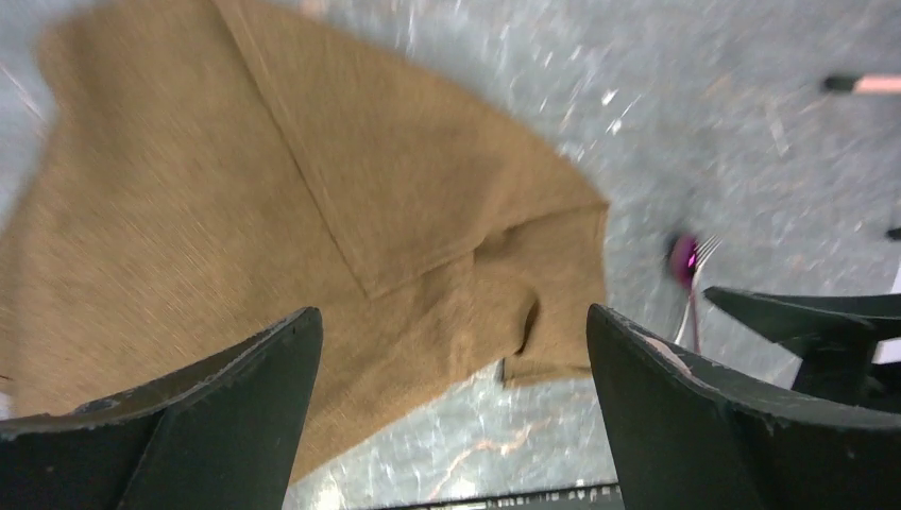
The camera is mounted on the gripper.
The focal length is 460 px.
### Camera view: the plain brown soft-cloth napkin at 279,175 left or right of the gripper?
left

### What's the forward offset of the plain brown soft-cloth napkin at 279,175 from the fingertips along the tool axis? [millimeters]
132

